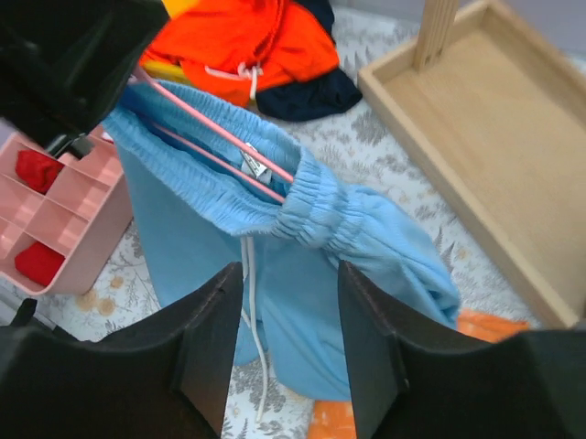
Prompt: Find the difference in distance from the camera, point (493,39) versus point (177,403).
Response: approx. 49.2 cm

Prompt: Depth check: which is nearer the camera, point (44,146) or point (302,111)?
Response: point (44,146)

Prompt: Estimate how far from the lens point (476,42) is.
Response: approx. 56.8 cm

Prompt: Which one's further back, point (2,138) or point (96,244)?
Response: point (2,138)

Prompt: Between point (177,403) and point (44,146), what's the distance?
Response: approx. 13.2 cm

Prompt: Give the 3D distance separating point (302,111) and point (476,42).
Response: approx. 29.9 cm

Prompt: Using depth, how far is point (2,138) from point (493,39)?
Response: approx. 84.6 cm

